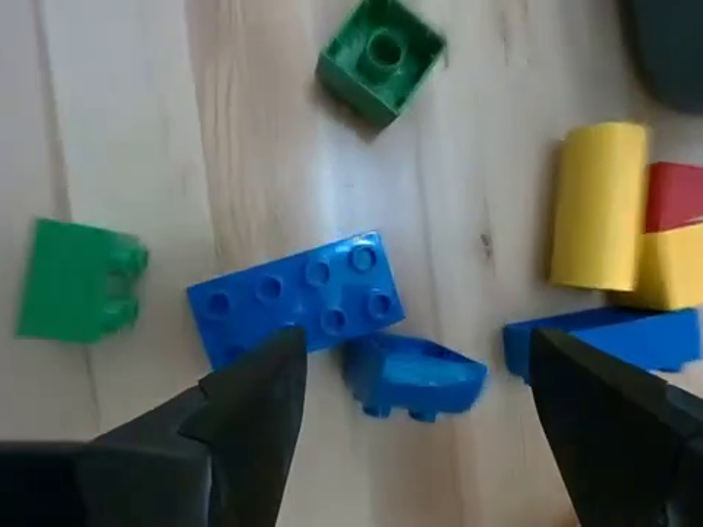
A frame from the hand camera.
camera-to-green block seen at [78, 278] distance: 5.0 inches
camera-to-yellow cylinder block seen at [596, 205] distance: 6.6 inches
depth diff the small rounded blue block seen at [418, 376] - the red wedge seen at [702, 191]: -1.3 inches
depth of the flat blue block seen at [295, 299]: 5.8 inches
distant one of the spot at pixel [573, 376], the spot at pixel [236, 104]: The spot at pixel [236, 104]
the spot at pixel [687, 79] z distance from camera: 7.3 inches
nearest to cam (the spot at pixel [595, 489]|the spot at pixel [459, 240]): The spot at pixel [595, 489]
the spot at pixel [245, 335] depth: 5.7 inches
